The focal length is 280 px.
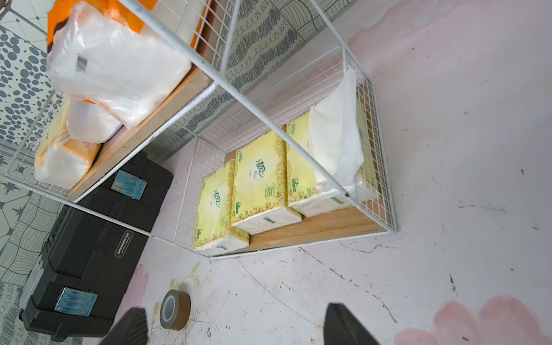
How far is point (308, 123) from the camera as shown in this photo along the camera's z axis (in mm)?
360

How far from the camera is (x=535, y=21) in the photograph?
12.30 inches

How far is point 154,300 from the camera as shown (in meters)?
0.550

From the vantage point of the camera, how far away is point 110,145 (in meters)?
0.251

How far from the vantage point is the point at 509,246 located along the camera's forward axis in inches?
10.15

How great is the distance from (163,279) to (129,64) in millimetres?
518

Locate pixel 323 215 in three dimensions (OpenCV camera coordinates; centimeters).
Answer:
(5.5, 4.7, 35.8)

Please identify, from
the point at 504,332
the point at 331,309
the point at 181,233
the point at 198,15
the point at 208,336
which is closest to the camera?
the point at 331,309

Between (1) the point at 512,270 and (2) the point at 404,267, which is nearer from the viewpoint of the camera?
(1) the point at 512,270

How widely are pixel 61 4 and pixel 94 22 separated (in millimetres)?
37

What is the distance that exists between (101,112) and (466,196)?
33.9 centimetres

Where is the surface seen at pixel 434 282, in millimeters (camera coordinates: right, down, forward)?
(137, 90, 278)

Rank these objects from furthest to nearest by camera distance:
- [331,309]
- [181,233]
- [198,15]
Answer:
[181,233], [198,15], [331,309]

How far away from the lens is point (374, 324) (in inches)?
11.55

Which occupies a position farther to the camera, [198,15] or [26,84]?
[26,84]

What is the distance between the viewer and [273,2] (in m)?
0.522

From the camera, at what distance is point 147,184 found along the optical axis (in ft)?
2.133

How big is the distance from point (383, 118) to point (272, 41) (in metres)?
0.315

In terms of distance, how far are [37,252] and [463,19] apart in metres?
1.040

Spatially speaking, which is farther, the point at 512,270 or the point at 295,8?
the point at 295,8

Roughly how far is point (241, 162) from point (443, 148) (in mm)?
248

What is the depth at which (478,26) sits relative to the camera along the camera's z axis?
347 mm

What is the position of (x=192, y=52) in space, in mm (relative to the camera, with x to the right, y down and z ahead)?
(-44, -58, 137)
